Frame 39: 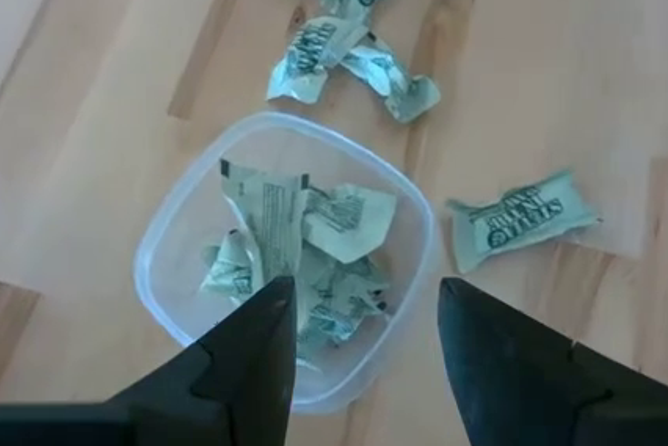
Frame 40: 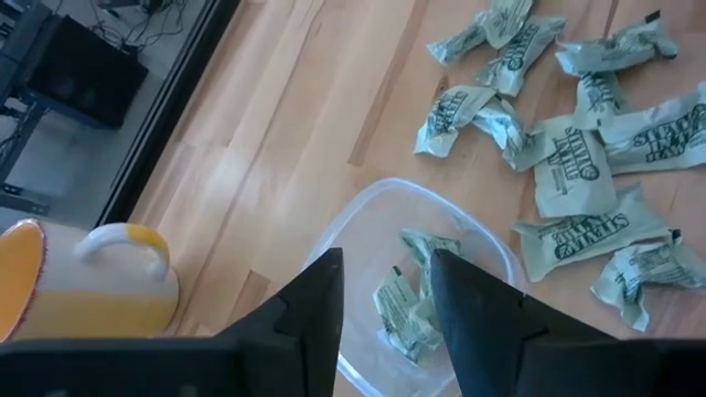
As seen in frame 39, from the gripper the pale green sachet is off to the right.
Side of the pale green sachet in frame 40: right.
